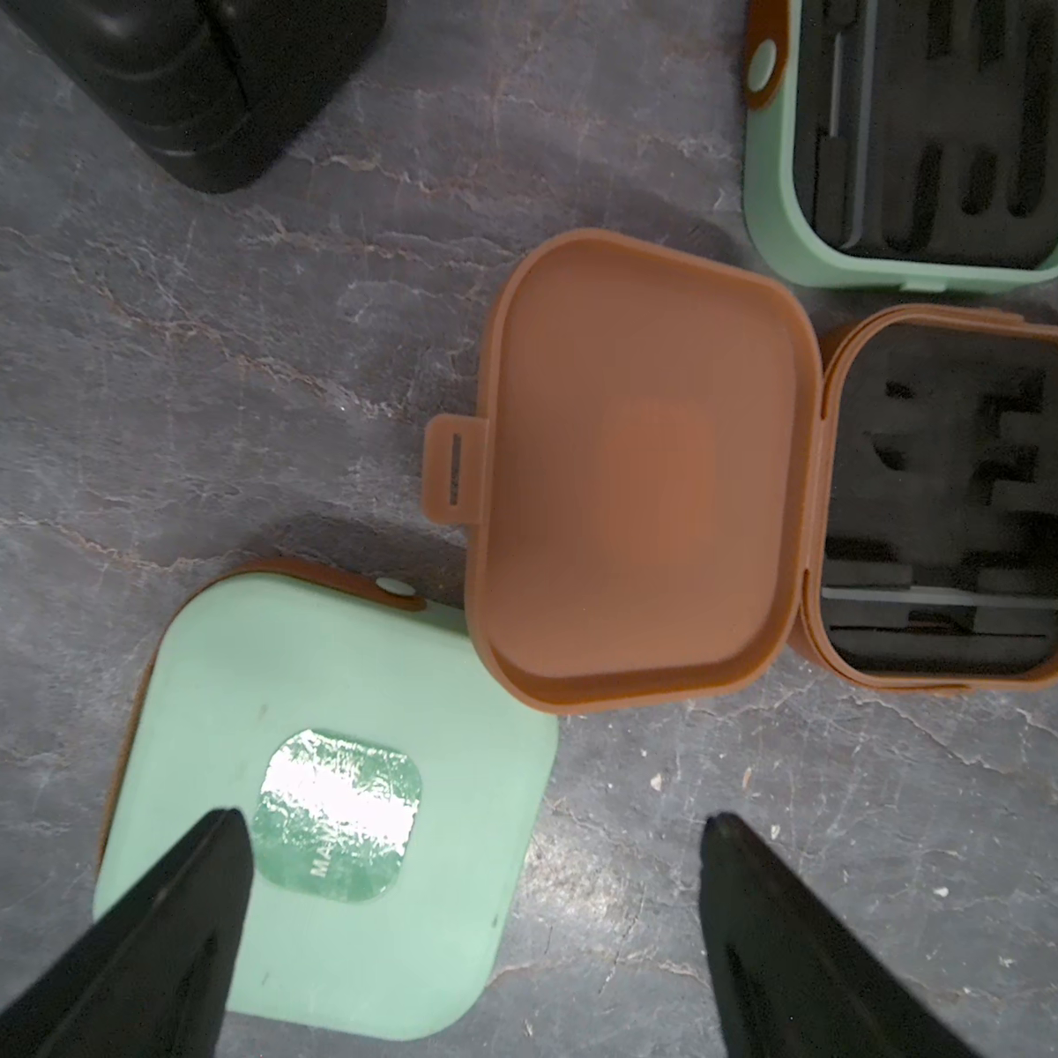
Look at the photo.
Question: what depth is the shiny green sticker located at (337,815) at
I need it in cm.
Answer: About 15.3 cm.

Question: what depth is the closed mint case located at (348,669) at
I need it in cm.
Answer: About 15.0 cm.

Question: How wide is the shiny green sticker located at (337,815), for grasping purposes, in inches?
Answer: 1.6 in, roughly.

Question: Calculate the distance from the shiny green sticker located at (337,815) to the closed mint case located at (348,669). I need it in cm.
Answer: Around 3.6 cm, point to point.

